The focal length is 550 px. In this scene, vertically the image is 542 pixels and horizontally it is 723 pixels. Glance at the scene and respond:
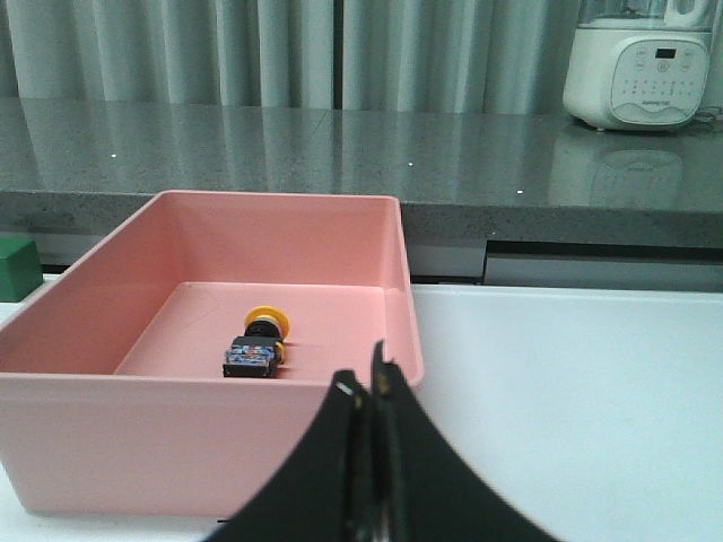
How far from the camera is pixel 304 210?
563 millimetres

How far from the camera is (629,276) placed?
612 millimetres

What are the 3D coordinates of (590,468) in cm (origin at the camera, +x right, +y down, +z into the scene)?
(15.4, 14.0, 37.3)

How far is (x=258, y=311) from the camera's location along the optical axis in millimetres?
470

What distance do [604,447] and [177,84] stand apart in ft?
3.423

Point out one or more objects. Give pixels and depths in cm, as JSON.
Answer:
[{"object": "white appliance", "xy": [641, 61], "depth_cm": 88.2}, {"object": "pink bin", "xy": [68, 429], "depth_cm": 29.4}, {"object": "button", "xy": [258, 344], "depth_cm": 43.1}]

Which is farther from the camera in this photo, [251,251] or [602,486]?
[251,251]

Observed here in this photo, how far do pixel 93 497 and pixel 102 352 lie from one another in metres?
0.137

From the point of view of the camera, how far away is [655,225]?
0.579m

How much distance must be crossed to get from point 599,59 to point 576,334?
59.2cm

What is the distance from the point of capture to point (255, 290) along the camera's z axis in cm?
58.0

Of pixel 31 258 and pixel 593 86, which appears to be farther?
pixel 593 86

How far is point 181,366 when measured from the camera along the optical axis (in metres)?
0.458

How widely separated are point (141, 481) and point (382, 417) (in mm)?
269

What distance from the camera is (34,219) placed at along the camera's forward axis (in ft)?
1.926

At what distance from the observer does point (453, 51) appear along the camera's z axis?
111.0 cm

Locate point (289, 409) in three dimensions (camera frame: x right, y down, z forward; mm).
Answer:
(-35, 77, 284)

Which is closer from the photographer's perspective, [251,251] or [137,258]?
[137,258]
